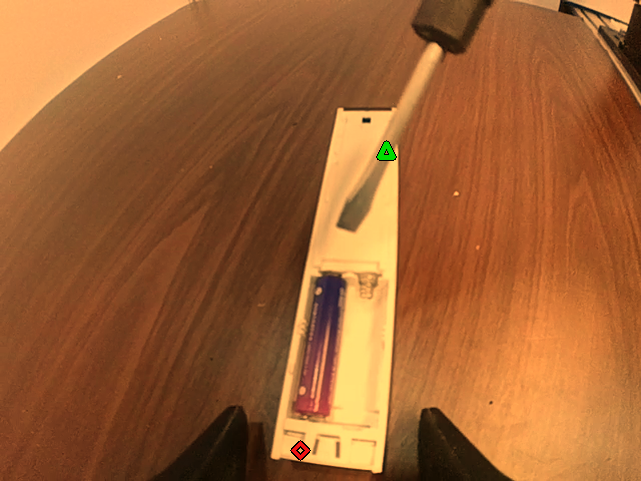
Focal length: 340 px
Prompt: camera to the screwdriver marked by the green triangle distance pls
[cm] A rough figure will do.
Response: Around 7 cm.

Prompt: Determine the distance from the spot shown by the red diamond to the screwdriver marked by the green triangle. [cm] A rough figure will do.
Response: Around 8 cm.

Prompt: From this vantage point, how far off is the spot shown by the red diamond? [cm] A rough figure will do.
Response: Around 8 cm.

